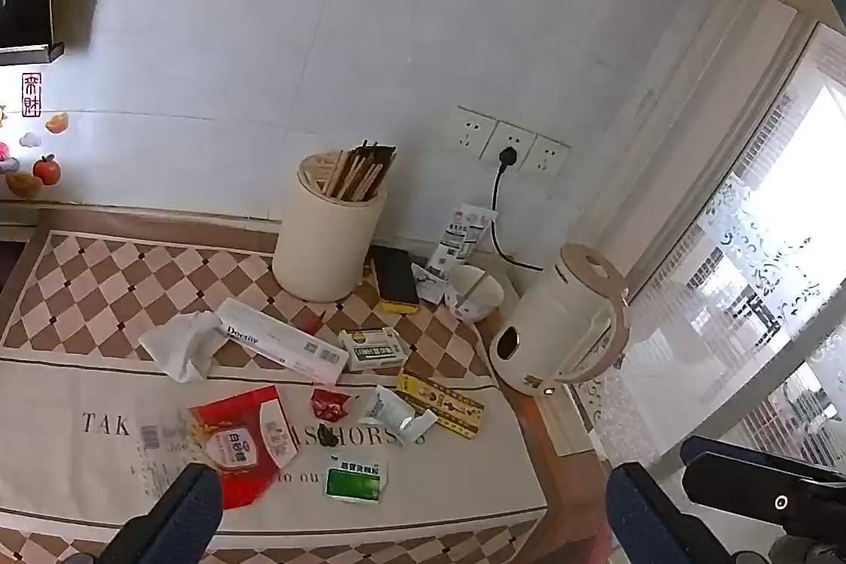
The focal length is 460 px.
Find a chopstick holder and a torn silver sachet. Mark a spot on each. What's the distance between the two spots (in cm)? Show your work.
Chopstick holder: pixel (328, 241), depth ~ 65.2 cm
Torn silver sachet: pixel (399, 414), depth ~ 63.3 cm
Gap in the image plane ~ 26.8 cm
Depth gap = 65.2 - 63.3 = 1.9 cm
Total distance = sqrt(gap in the image plane**2 + depth gap**2) = sqrt(26.8**2 + 1.9**2) = 26.9 cm
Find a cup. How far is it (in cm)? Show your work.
Position in the image: (476, 292)
Edges: (451, 307), (489, 275)
Size in the image = sqrt((489 - 451)**2 + (307 - 275)**2) = 50 px
Real size ~ 9.4 cm
Distance from the camera = focal length * real size / size in the image = 460 * 9.4 / 50 = 86.5 cm
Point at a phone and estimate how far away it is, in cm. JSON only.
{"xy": [395, 279], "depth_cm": 82.3}
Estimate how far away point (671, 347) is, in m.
0.75
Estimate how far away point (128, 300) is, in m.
0.59
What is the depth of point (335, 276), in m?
0.71
